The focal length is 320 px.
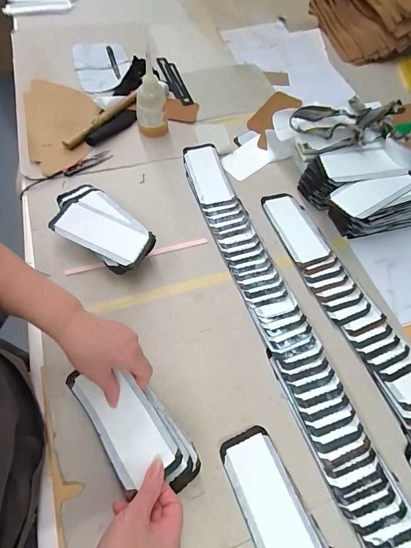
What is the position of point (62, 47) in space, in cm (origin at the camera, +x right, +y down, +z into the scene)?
(-36.3, -57.4, 76.9)

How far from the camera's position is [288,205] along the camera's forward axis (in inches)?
24.94

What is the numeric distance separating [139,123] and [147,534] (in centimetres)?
67.6

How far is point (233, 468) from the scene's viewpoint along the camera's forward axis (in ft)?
1.398

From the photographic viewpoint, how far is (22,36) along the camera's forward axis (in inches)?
30.46

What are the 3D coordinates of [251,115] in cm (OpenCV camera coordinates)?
(10.8, -37.8, 75.0)

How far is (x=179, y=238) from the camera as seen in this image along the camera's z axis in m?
0.577

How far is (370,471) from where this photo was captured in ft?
1.393

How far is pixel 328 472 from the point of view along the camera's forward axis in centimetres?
42.6

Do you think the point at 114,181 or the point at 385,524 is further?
the point at 114,181

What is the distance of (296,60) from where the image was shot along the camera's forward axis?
2.929 ft

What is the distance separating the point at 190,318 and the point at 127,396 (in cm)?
14.8

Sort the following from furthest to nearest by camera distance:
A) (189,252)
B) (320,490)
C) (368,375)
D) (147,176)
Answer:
(147,176) → (189,252) → (368,375) → (320,490)

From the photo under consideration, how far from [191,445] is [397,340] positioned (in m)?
0.345

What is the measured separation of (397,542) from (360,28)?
114.1cm

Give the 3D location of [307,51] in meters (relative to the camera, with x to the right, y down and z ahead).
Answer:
(0.296, -0.650, 0.912)

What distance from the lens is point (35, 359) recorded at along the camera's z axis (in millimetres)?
455

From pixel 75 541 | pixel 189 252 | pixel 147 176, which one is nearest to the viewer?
pixel 75 541

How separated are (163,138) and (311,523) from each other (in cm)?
70.0

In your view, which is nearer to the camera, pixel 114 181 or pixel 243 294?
pixel 243 294

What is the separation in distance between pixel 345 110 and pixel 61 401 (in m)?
0.676

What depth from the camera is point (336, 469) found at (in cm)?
42.6

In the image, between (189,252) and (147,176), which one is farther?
(147,176)
